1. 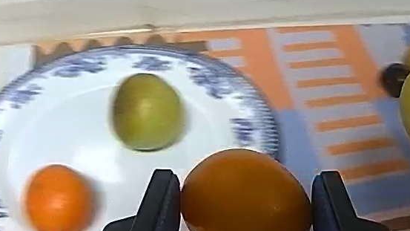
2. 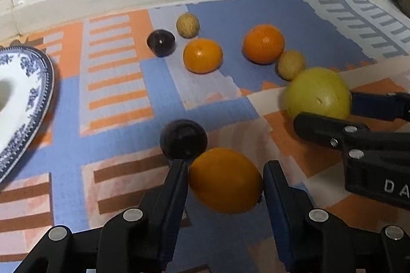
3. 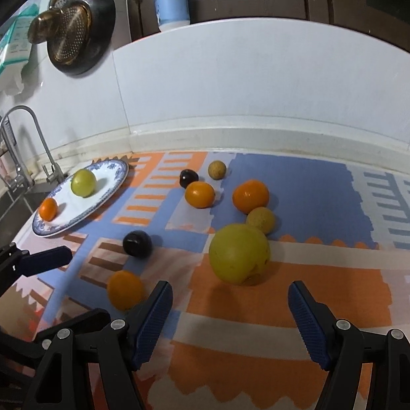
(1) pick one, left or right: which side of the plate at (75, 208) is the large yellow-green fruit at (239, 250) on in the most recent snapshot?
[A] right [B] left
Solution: [A] right
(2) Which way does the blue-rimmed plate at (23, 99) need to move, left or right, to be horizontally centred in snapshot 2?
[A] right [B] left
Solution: [A] right
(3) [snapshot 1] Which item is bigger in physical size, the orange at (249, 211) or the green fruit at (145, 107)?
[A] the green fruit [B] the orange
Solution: [A] the green fruit
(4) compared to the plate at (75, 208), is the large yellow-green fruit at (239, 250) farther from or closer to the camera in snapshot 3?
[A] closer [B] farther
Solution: [A] closer
